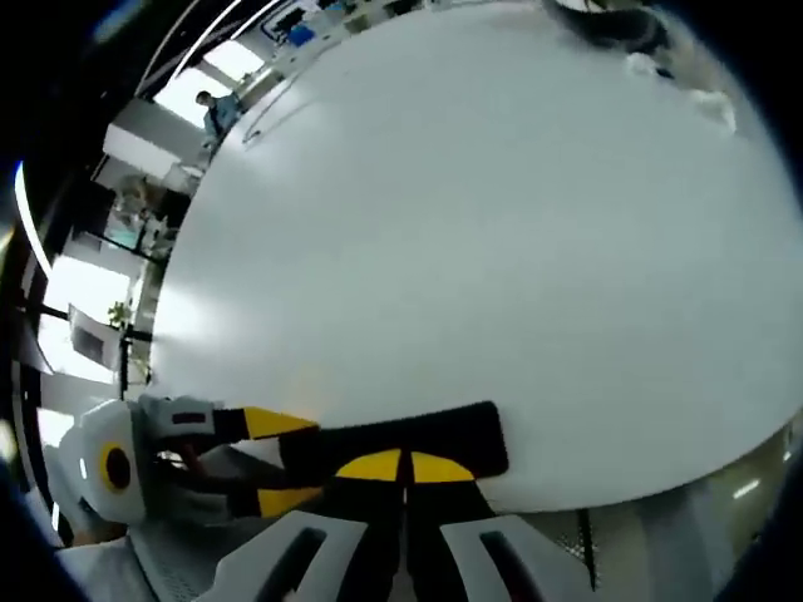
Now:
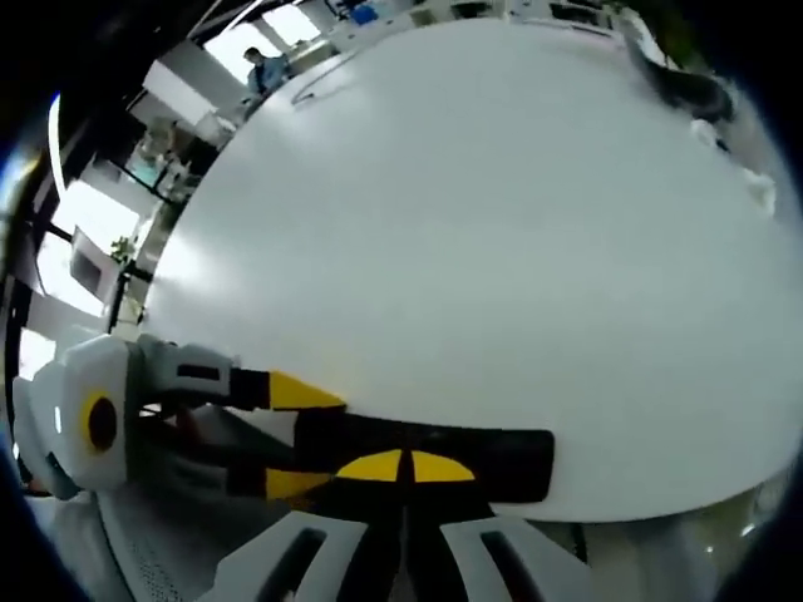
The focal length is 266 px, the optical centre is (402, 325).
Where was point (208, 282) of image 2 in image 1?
[204, 330]
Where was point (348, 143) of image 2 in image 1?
[300, 170]
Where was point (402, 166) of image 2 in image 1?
[350, 181]
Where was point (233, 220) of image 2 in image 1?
[214, 266]
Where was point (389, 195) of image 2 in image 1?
[343, 213]
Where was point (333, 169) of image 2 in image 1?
[291, 199]
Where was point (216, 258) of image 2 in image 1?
[206, 306]
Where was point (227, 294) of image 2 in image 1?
[221, 338]
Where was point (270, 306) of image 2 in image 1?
[259, 343]
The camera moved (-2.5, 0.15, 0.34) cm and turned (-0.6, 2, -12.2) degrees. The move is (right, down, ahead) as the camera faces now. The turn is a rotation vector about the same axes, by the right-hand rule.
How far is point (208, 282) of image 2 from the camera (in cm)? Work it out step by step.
Match in image 1: (204, 330)
Lens distortion: too large to triangulate
Estimated depth ≈ 28.8 cm
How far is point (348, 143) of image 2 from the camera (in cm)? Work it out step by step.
Match in image 1: (300, 170)
Lens distortion: too large to triangulate
Estimated depth ≈ 25.3 cm
